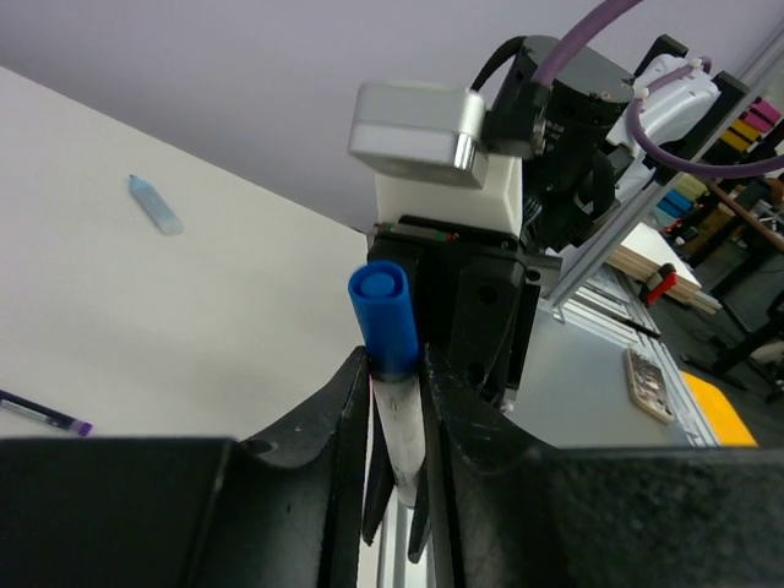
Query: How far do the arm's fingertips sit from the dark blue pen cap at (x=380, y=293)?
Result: The gap is 35 millimeters.
